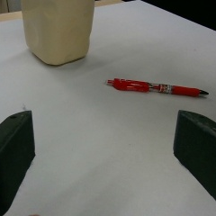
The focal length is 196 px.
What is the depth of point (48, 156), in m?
0.19
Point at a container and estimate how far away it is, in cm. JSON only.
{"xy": [57, 30], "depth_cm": 25.3}
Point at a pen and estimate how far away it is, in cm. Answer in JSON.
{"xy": [156, 87], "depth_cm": 27.6}
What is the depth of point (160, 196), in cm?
17.2
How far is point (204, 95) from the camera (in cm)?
29.0
